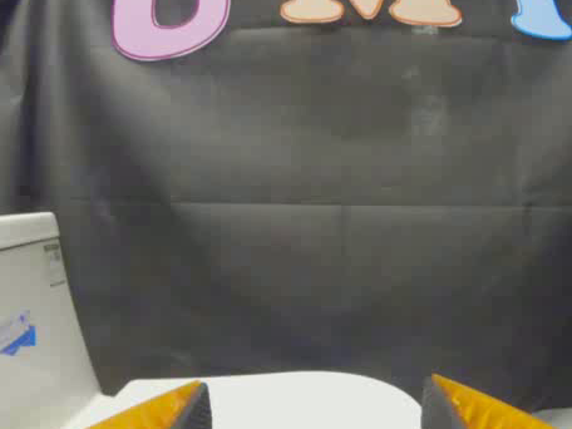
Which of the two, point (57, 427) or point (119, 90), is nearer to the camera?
point (57, 427)

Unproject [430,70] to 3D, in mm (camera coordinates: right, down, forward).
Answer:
(270, -318, 707)

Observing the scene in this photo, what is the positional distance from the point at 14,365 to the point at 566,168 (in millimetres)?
975

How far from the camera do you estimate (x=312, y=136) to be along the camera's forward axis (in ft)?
2.439

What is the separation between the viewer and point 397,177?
725mm

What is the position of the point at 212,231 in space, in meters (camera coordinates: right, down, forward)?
(-0.139, 0.036, 0.766)

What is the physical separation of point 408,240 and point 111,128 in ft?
2.109

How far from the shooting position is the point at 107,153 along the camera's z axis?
2.592 feet

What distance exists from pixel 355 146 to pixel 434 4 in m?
0.382

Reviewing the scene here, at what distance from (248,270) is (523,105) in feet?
2.132

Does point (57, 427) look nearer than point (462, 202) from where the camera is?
Yes

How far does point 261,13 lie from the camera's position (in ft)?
2.401

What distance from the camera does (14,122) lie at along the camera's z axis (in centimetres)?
71.8

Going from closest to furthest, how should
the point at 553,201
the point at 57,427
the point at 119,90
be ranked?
1. the point at 57,427
2. the point at 553,201
3. the point at 119,90

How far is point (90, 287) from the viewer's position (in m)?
0.813

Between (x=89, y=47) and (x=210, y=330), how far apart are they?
757 mm

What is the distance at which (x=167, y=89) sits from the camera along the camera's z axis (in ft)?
2.522

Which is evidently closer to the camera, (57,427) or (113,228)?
(57,427)

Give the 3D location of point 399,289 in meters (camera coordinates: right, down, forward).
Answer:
(0.208, 0.158, 0.726)

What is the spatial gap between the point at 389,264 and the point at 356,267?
6.1 centimetres

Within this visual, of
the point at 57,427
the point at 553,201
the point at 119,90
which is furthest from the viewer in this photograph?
the point at 119,90

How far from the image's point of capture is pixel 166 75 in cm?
76.9

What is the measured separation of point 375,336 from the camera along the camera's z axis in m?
0.736
